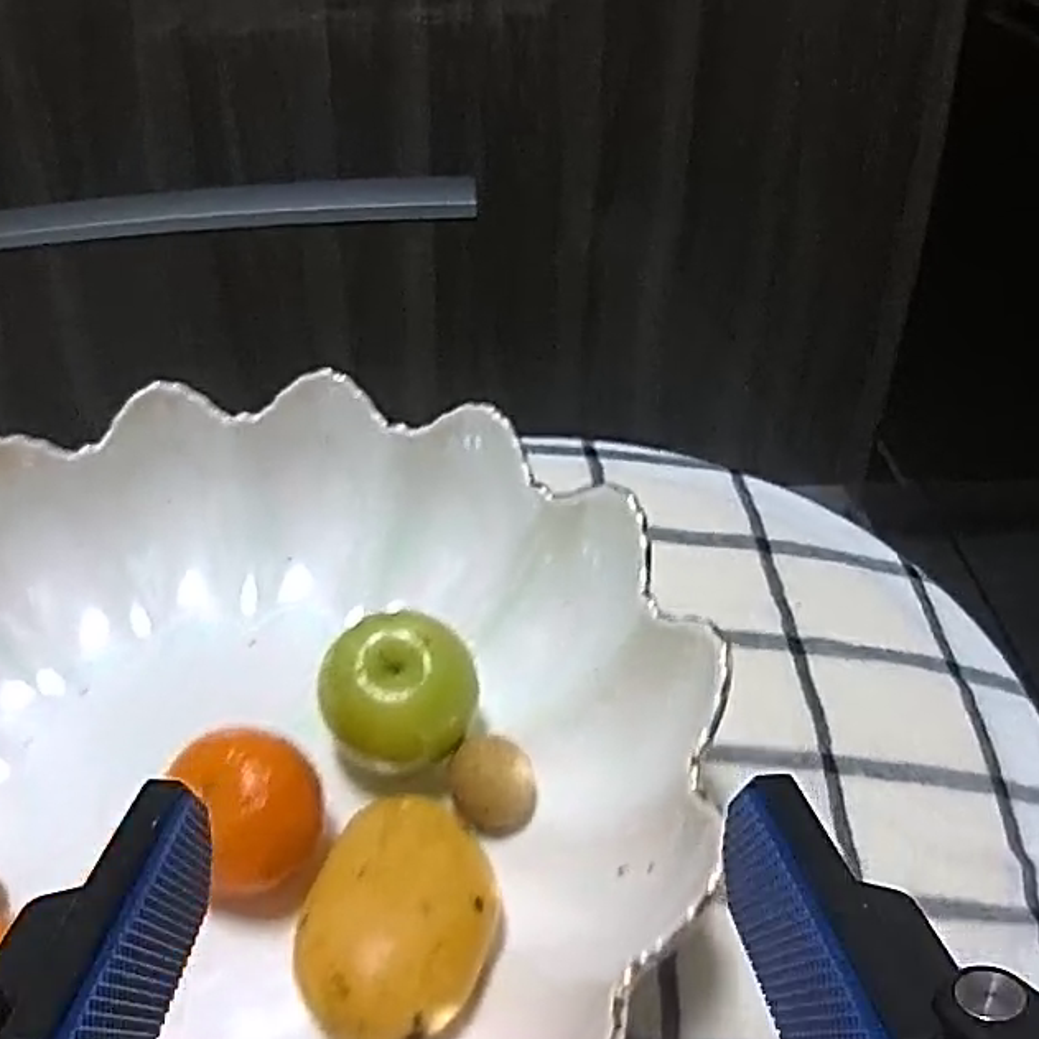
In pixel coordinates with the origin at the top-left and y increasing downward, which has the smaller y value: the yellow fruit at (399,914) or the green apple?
The green apple
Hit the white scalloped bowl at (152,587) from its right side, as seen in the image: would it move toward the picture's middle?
No
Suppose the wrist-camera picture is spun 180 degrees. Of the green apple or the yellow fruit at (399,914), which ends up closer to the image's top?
The yellow fruit
